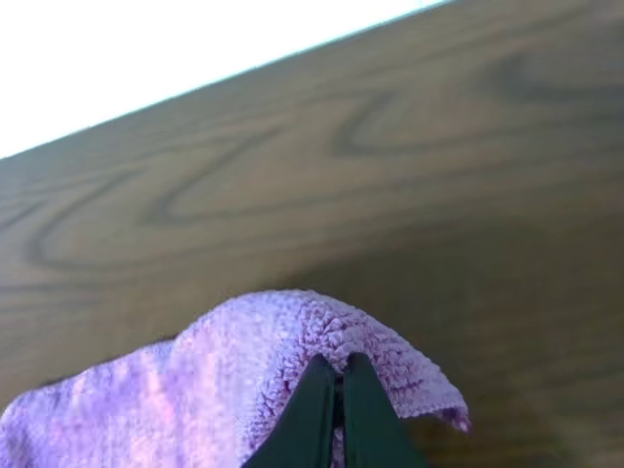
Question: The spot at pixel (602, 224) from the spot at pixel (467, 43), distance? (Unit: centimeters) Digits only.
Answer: 13.7

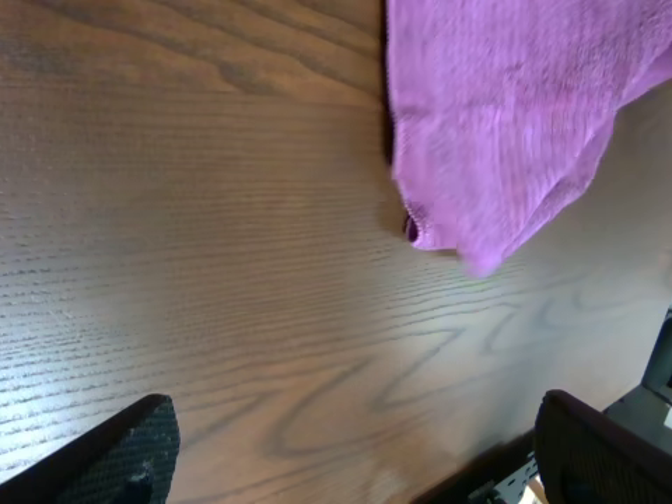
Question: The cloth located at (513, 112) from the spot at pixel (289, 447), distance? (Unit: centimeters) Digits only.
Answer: 29.1

